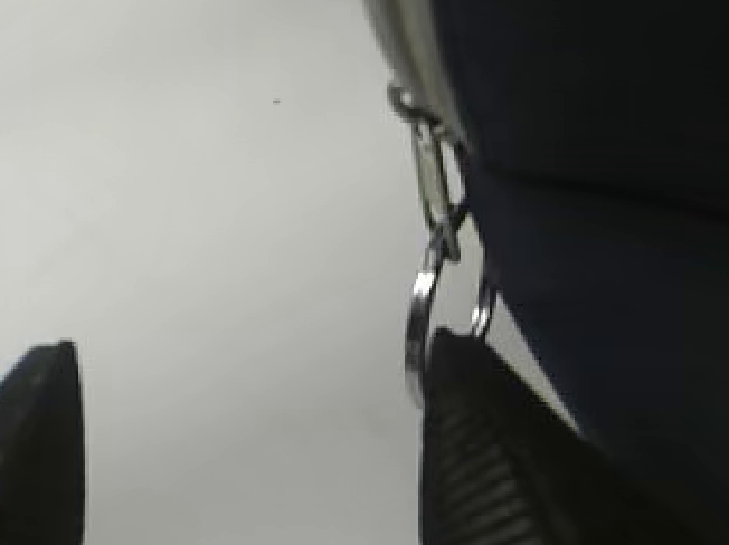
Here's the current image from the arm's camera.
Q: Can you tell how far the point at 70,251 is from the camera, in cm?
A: Roughly 26.9 centimeters.
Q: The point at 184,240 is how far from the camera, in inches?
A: Roughly 10.3 inches.
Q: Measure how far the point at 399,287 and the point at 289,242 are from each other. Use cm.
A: Roughly 3.1 centimeters.
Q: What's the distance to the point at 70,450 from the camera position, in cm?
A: Roughly 11.0 centimeters.
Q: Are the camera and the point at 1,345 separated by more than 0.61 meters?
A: No.
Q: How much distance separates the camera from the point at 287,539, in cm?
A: Roughly 20.9 centimeters.
